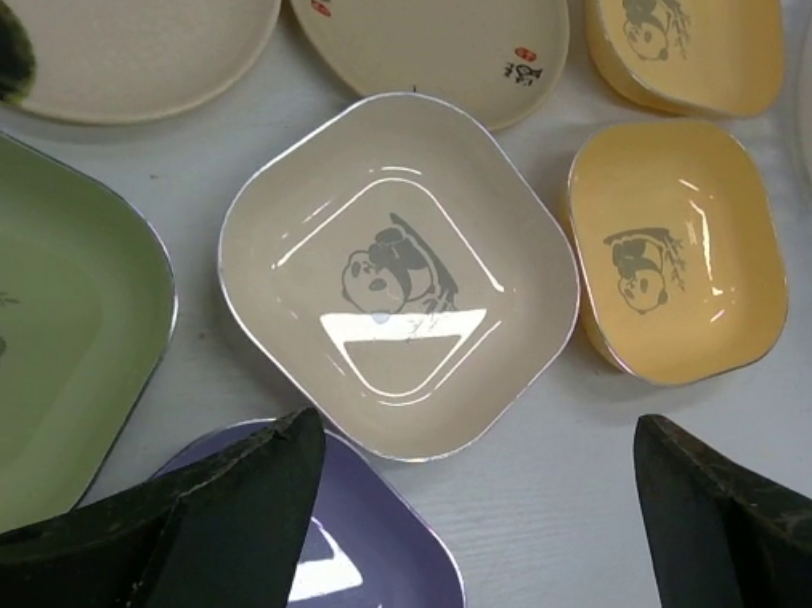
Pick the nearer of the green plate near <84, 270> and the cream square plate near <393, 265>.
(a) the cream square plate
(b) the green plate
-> (b) the green plate
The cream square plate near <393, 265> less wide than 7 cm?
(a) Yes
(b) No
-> (b) No
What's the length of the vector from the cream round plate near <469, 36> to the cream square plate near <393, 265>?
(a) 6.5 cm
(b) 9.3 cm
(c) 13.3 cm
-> (c) 13.3 cm
